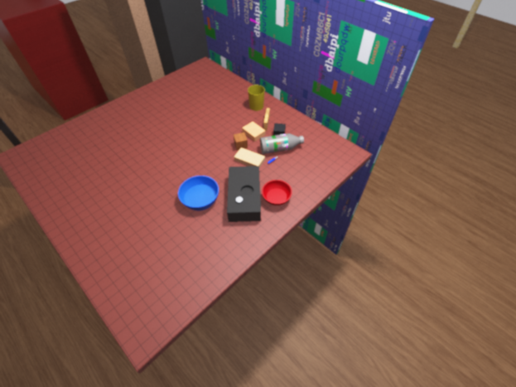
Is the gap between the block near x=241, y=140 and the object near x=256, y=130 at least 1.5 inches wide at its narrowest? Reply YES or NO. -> NO
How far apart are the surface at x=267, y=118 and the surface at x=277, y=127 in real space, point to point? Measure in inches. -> 2.7 inches
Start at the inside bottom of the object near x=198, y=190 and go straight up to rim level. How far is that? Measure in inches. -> 1.3 inches
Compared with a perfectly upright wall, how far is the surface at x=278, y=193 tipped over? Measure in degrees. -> 89°
